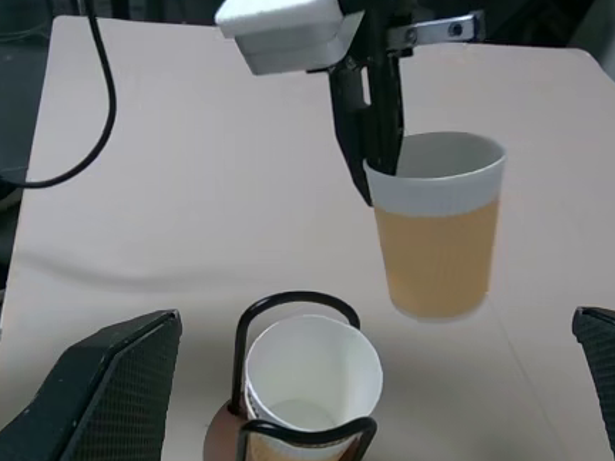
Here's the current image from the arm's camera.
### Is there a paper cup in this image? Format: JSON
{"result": true}

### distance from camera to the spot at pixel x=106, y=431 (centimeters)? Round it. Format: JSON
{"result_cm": 7}

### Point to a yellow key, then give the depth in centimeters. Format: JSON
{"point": null, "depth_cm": null}

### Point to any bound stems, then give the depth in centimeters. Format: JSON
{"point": null, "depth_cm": null}

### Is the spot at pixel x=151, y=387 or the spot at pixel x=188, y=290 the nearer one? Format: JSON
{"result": "spot at pixel x=151, y=387"}

